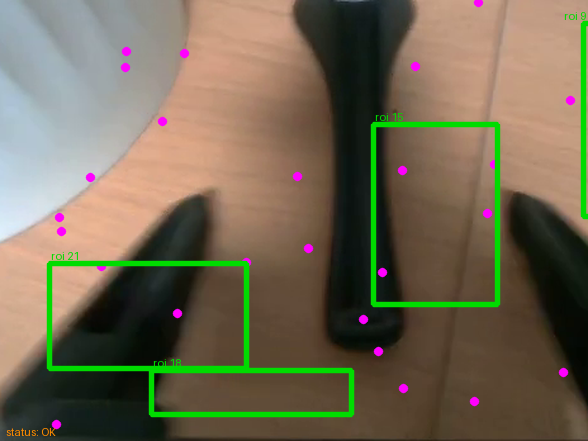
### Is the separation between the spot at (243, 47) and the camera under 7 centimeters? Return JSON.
{"estimate": false}

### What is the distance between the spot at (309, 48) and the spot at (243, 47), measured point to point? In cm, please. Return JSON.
{"estimate_cm": 2.5}

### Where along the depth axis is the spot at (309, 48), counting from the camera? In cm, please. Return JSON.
{"estimate_cm": 15.5}

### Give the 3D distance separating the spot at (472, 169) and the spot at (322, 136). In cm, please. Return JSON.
{"estimate_cm": 5.1}

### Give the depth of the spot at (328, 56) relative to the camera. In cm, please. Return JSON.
{"estimate_cm": 14.5}

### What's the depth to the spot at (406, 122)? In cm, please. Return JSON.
{"estimate_cm": 13.9}

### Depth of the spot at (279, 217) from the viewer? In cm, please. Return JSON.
{"estimate_cm": 13.2}

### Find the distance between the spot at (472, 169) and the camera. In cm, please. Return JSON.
{"estimate_cm": 13.0}

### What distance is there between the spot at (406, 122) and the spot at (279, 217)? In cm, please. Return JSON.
{"estimate_cm": 5.4}

